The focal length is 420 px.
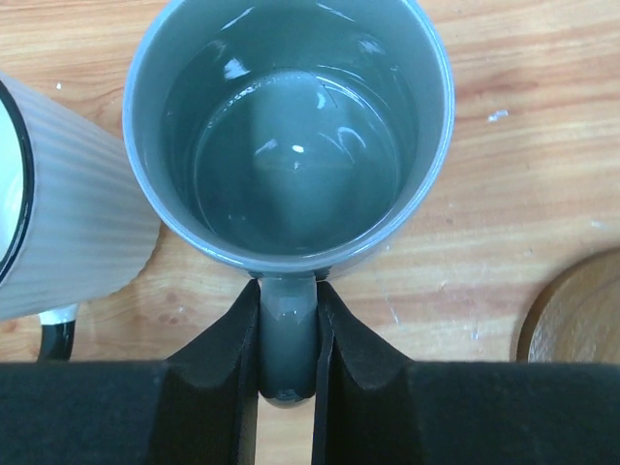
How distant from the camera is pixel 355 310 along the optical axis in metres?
0.20

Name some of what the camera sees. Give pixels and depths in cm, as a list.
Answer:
- grey-blue mug (290, 127): 15.7 cm

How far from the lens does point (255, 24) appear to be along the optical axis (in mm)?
136

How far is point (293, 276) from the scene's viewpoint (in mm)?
112

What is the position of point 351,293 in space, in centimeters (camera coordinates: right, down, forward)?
(1.9, 2.9, 19.9)

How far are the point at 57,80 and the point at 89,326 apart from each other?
131 mm

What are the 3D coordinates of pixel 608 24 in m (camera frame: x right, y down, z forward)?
(0.139, -0.096, 0.197)

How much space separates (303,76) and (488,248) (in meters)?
0.12

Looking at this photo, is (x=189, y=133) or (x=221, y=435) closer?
(x=221, y=435)

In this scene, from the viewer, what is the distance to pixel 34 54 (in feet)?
0.72

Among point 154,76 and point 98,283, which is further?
point 98,283

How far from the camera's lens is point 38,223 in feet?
0.38

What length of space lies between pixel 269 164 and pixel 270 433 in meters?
0.13

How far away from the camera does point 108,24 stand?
0.710ft

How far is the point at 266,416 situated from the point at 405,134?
0.14 m

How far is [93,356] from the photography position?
20.7 cm

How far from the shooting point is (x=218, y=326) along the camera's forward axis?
3.80 inches

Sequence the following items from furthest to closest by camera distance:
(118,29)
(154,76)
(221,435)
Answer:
1. (118,29)
2. (154,76)
3. (221,435)
